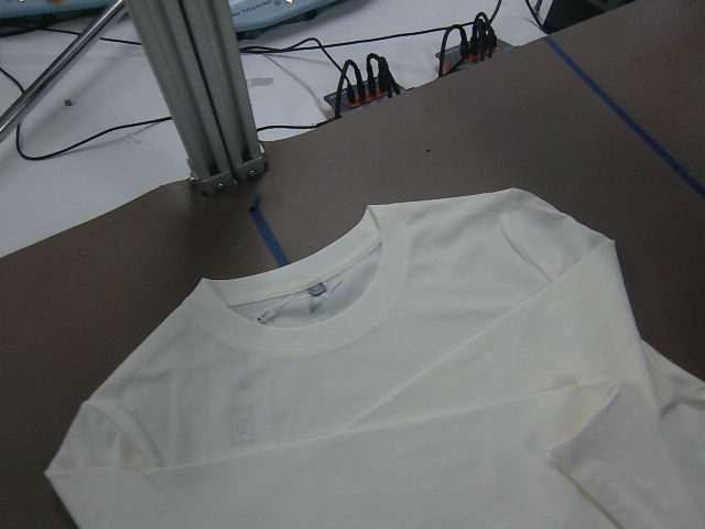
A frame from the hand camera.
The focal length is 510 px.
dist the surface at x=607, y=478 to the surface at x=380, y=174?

31.7cm

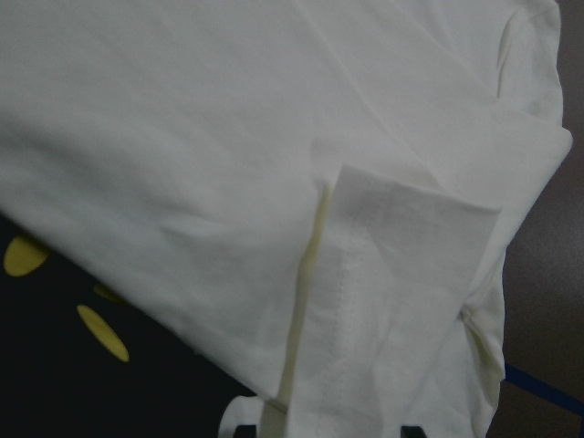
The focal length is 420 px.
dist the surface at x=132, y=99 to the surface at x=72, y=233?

4.5cm

